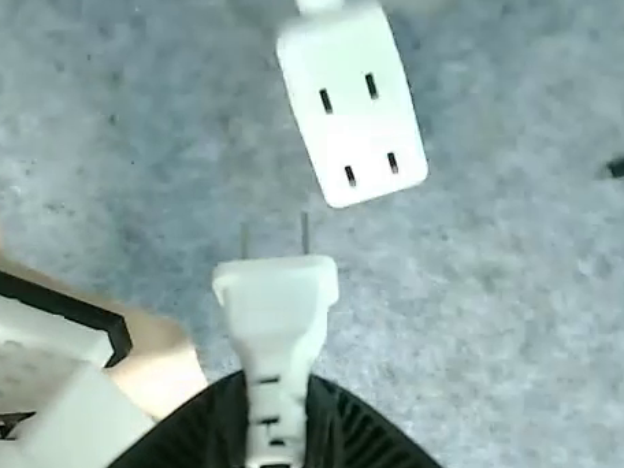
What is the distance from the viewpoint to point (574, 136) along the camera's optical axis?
0.587ft

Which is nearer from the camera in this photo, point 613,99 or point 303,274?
point 303,274

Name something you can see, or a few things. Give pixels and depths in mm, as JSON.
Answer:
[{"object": "white two-prong plug", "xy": [275, 307], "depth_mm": 123}, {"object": "white outlet socket", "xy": [353, 104], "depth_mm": 158}]

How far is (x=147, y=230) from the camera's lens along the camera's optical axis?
20.1 centimetres

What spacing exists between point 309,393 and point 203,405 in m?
0.021

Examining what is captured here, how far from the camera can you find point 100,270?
0.208 m

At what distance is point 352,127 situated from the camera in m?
0.160

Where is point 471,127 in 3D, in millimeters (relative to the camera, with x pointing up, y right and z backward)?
(31, 46, -180)

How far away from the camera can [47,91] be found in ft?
0.608

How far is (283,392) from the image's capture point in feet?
0.382

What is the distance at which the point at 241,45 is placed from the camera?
0.176m

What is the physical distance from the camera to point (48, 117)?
0.188 m

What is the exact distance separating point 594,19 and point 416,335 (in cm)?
10.9

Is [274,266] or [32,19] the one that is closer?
[274,266]

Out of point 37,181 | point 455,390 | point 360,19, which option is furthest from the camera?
point 455,390

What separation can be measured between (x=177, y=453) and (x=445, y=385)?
138 millimetres

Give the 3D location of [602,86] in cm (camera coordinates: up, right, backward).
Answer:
(4.1, 8.1, -17.3)

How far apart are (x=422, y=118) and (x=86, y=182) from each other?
4.13 inches
